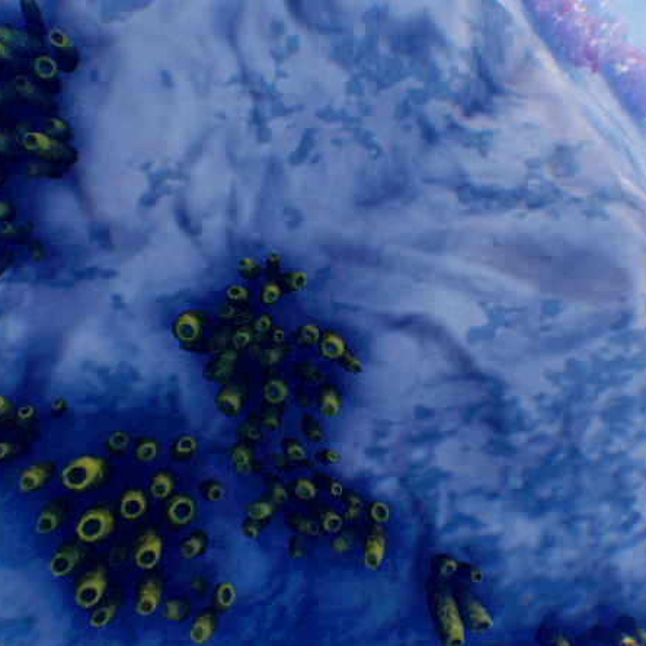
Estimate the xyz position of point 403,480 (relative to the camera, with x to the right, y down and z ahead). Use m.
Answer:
(0.63, 1.22, 3.59)

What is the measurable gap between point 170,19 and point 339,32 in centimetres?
122

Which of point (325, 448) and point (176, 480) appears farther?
point (325, 448)

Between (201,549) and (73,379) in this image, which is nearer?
(201,549)

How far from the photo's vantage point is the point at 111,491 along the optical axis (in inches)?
140

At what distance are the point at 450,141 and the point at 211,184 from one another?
1.98 metres

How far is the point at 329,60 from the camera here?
3.55m

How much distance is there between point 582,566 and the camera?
3.59 meters

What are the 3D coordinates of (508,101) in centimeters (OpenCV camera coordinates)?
(165, -197, 412)

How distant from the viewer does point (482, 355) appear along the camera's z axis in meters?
3.60

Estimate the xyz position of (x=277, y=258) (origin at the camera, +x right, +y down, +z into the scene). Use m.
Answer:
(-0.33, -0.47, 3.41)

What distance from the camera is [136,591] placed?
3113mm

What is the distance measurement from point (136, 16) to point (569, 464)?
4506 mm

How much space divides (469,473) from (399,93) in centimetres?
305

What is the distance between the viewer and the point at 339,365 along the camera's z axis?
12.3 ft

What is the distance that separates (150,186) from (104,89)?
723mm

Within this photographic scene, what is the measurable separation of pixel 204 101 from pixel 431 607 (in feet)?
13.2

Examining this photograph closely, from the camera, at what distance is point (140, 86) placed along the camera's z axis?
335 cm

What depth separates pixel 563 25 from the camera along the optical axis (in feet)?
24.7

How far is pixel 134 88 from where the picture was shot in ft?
11.0

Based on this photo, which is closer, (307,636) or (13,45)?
(13,45)
